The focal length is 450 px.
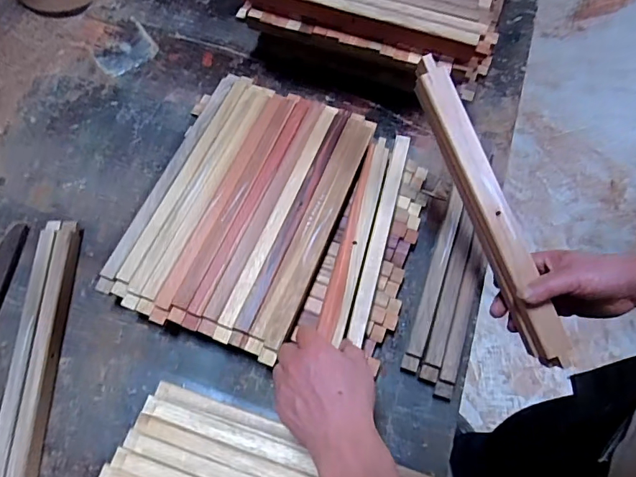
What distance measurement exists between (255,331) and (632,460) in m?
0.371

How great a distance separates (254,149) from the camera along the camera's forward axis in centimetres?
63.9

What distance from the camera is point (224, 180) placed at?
613mm

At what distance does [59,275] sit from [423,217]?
497 mm

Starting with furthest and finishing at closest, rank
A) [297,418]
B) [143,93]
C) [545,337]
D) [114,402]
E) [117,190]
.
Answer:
[143,93]
[117,190]
[114,402]
[545,337]
[297,418]

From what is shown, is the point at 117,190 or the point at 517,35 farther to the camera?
the point at 517,35

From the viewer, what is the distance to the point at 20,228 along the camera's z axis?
639mm

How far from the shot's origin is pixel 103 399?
0.545 m

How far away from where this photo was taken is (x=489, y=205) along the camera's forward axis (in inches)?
19.18

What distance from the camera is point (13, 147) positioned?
0.699m

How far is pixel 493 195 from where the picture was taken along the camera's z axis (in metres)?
0.483

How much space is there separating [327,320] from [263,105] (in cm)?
34.9

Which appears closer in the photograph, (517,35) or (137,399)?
(137,399)

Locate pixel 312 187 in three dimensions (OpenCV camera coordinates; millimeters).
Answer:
(-8, -68, 602)

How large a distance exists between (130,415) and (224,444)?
12.9 cm

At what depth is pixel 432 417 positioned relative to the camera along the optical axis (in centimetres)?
53.8

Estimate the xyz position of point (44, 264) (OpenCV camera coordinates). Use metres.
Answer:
(-0.358, 0.033, 0.588)

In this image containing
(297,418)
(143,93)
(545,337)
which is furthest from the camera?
(143,93)

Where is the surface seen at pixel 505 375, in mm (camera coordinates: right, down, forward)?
(524, 382, 1259)

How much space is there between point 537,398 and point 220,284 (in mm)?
1040

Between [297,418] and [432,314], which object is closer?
[297,418]

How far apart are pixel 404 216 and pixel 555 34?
1689 millimetres

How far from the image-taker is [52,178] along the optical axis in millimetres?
675
